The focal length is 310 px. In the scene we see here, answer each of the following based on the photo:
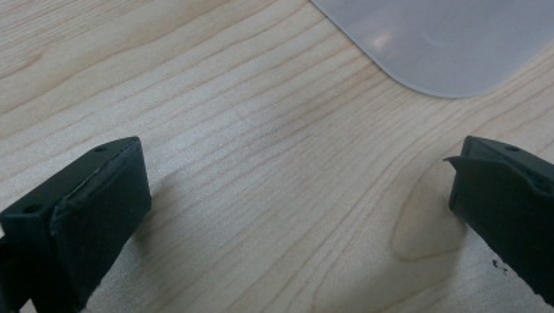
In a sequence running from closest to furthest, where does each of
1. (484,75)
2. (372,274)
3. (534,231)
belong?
(534,231), (372,274), (484,75)

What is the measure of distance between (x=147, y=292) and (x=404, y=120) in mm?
98

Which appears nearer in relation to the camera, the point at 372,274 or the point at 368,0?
the point at 372,274

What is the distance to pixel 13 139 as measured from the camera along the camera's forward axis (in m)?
0.104

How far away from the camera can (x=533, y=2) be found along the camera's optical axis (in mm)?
128

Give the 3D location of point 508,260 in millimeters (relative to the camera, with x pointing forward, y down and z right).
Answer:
(71, 24, 53)

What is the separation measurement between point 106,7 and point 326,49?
0.297 ft

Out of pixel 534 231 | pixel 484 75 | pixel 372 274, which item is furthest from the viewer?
pixel 484 75

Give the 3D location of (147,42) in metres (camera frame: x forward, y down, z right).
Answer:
(0.119, -0.044, -0.050)

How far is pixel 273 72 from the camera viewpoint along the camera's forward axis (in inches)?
4.51

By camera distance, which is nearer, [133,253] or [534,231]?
[534,231]

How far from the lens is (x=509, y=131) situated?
107 millimetres

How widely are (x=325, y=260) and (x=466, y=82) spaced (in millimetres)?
82

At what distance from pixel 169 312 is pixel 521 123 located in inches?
5.11

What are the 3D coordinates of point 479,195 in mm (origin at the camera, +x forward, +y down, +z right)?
(77, 10, 50)

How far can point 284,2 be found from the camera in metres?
0.127

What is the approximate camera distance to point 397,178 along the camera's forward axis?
0.101m

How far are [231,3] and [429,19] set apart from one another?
0.080 meters

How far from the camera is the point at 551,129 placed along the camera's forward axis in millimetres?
108

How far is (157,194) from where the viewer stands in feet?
0.321

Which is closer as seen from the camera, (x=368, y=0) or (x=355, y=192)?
(x=355, y=192)

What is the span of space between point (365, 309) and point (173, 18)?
4.87 inches

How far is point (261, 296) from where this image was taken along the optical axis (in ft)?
0.288
